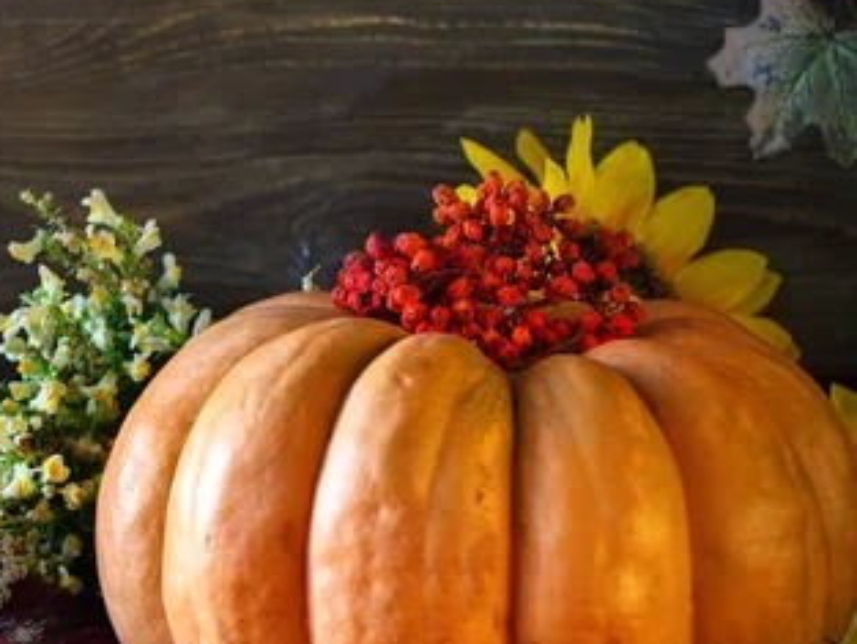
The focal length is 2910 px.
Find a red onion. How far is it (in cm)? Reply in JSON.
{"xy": [36, 626], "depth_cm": 97.5}
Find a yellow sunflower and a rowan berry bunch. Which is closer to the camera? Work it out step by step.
Yellow sunflower: pixel (650, 223), depth ≈ 109.6 cm
Rowan berry bunch: pixel (499, 275), depth ≈ 91.8 cm
Depths: 91.8 < 109.6
Closer to the camera: rowan berry bunch
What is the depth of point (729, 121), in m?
1.14
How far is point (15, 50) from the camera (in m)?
1.15
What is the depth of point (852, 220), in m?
1.14
